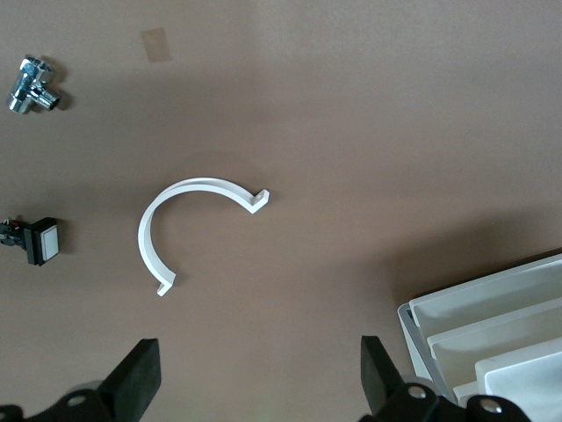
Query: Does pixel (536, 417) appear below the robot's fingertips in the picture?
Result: yes
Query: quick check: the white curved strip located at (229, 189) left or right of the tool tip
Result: left
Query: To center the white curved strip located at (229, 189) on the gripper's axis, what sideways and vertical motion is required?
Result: left 5.2 centimetres; up 7.1 centimetres
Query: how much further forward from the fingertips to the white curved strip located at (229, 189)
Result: 23.3 centimetres
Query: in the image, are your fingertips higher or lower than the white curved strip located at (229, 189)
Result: lower
